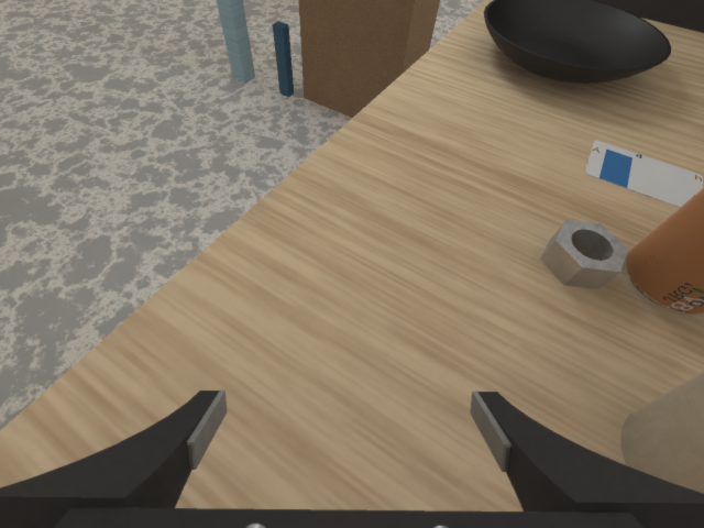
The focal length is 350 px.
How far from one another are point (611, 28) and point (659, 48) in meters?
0.074

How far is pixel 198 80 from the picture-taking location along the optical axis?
198.8 centimetres

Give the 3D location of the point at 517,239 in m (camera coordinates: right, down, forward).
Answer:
(0.115, -0.017, 0.249)

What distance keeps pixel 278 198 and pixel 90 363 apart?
15.1 cm

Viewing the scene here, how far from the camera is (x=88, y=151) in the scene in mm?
1591

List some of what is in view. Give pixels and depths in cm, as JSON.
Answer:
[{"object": "bowl", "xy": [575, 39], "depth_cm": 43.0}, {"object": "card", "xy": [642, 174], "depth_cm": 29.7}, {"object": "nut", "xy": [590, 245], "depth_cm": 23.7}]

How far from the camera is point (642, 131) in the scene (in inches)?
13.21

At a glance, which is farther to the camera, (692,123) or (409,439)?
(692,123)

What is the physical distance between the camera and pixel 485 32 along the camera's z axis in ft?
1.456

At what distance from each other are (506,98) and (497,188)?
0.138 meters

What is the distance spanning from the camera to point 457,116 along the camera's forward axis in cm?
33.3

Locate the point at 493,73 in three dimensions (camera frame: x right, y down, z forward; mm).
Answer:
(151, -206, 385)

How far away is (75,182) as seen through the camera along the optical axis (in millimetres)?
1474

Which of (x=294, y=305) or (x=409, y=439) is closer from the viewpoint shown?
(x=409, y=439)

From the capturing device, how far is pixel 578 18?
0.432 m

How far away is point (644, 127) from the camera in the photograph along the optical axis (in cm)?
34.0

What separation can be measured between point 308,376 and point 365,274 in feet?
0.239
